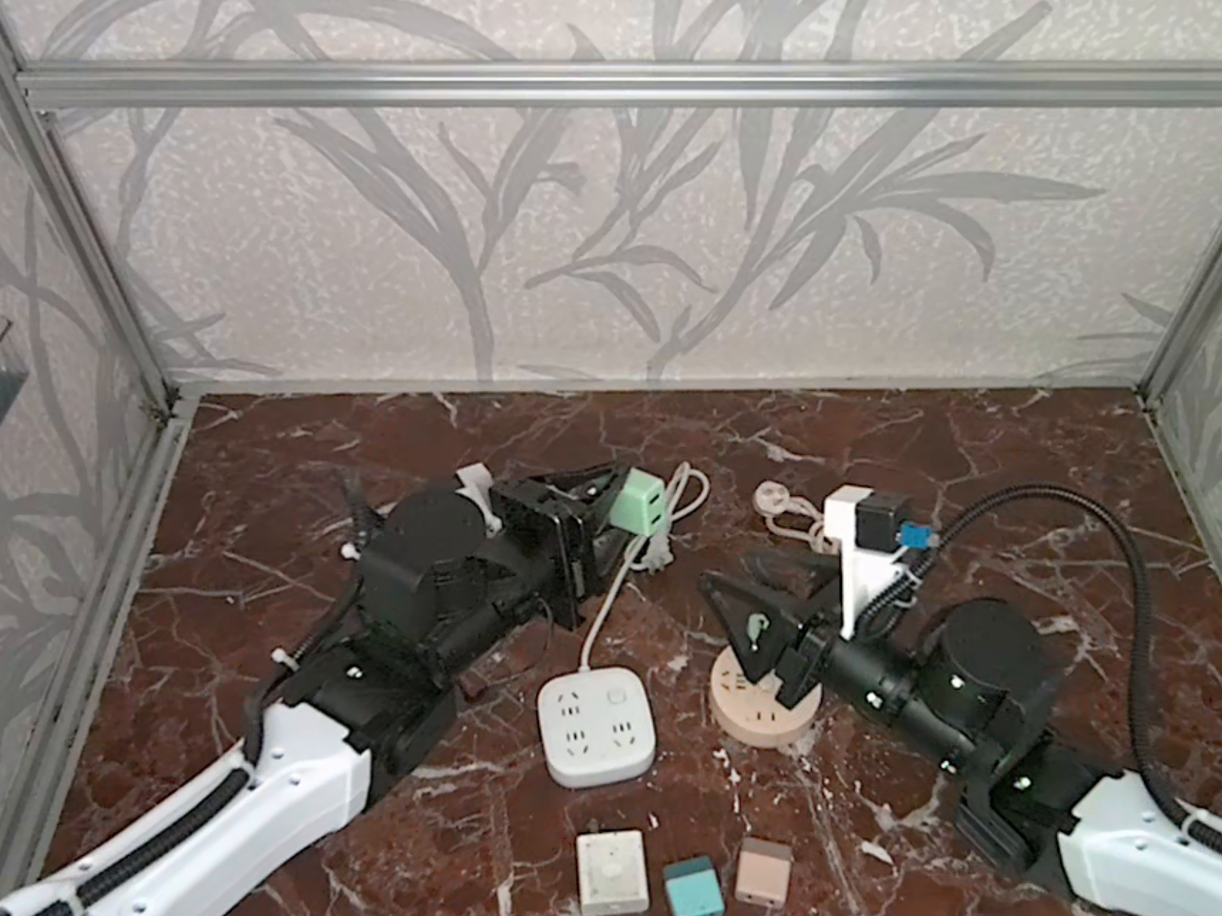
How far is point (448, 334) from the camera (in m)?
1.23
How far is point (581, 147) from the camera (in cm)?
104.6
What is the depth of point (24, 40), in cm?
94.1
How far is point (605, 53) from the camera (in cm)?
97.1
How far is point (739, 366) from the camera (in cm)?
126.4
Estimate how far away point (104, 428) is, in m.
1.18
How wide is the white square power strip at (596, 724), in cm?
10.1
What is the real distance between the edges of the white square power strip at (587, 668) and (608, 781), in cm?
10.3
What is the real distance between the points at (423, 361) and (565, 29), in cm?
44.5
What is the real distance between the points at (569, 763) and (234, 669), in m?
0.34
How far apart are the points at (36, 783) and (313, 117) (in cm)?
67.7
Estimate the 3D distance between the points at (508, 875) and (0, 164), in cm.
79.4
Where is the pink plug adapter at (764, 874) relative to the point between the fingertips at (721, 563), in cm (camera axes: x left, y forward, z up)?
-4.7, 11.5, -26.3
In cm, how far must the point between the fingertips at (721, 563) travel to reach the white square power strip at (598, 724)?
26.5
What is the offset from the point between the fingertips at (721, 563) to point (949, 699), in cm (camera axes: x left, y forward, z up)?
-11.7, -13.8, -6.7
